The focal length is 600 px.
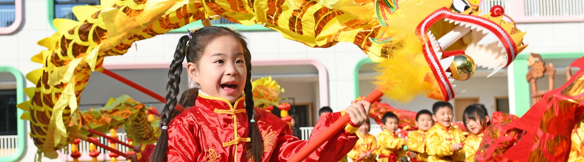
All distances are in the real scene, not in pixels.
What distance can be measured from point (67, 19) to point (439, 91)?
113 inches

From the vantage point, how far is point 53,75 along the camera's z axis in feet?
12.4

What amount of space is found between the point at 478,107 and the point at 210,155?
3.14 m

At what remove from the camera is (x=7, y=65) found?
877 centimetres

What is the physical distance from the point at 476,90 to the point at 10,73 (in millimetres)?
8268

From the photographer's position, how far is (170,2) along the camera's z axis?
3.18 m

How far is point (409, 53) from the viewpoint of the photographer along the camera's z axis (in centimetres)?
156

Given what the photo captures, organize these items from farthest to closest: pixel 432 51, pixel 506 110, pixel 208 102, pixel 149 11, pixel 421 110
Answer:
pixel 506 110 > pixel 421 110 > pixel 149 11 > pixel 208 102 > pixel 432 51

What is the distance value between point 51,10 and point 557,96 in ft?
26.8

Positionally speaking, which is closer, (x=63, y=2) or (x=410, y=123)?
(x=410, y=123)

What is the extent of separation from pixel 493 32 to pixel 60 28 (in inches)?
116

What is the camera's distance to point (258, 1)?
2738mm

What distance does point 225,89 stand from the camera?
6.06 ft

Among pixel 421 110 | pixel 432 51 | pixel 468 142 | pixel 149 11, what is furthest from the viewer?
pixel 421 110

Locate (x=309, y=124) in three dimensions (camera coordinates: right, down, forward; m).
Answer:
(0.36, 0.88, 12.20)

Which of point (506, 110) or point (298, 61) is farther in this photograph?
point (506, 110)

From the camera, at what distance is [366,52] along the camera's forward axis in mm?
2250

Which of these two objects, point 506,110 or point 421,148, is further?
point 506,110

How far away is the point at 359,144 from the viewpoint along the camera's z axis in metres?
5.66

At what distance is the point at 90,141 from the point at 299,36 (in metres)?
2.70

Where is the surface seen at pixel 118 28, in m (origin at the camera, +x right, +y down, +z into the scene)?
(-0.96, -0.29, 3.31)

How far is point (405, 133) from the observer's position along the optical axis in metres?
6.01

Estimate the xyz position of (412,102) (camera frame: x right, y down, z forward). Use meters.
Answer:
(2.25, 0.41, 11.21)
